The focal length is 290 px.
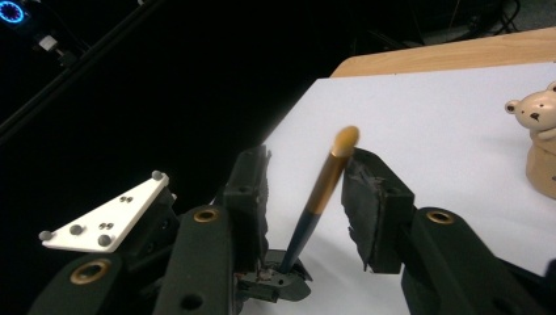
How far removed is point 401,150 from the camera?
1.179 feet

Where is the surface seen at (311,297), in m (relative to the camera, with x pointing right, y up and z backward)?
(0.036, -0.148, -0.300)

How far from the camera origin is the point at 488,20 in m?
1.372

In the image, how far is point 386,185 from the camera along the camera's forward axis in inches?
3.05

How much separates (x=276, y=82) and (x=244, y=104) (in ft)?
0.606

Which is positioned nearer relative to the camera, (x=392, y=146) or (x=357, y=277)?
(x=357, y=277)

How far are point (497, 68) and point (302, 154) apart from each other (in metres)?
0.287

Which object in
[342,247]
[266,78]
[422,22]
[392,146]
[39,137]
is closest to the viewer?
[342,247]

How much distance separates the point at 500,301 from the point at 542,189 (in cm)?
25.3

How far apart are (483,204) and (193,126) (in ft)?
2.355

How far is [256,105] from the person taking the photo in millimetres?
996

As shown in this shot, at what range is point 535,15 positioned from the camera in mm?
1250

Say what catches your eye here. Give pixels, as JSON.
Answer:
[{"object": "brush", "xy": [321, 188]}]

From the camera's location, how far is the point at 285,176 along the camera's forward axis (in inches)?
18.47

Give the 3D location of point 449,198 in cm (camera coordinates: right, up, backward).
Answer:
(17.0, -4.1, -28.1)

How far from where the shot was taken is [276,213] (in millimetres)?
421

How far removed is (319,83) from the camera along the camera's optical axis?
0.621m

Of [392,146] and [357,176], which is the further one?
[392,146]
